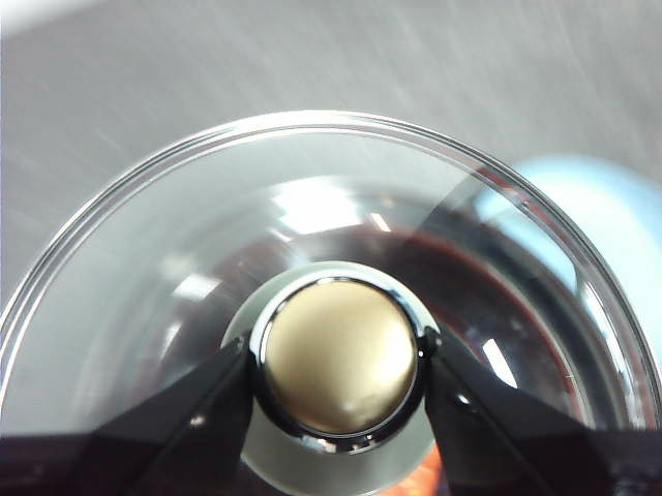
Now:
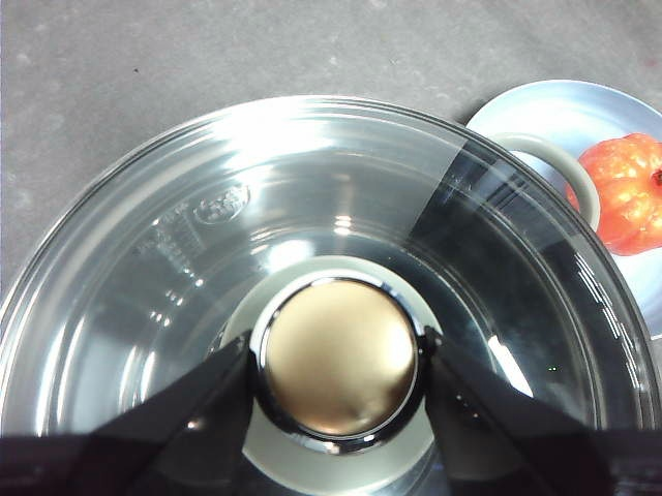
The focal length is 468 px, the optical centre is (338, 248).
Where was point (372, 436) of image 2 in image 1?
moved
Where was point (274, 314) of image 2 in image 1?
moved
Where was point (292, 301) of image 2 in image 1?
moved
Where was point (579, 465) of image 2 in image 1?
on the gripper
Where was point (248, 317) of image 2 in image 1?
moved
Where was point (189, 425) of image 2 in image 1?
on the gripper
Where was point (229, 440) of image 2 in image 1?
on the gripper
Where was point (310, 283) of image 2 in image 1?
moved
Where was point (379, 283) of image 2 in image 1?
moved
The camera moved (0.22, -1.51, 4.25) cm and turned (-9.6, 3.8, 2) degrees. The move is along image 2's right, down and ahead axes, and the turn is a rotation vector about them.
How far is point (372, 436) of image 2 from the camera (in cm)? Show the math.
Match in image 1: it moved, so can't triangulate
Depth by eye ≈ 11.1 cm
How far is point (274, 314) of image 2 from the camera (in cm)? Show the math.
Match in image 1: it moved, so can't triangulate
Depth by eye ≈ 11.8 cm
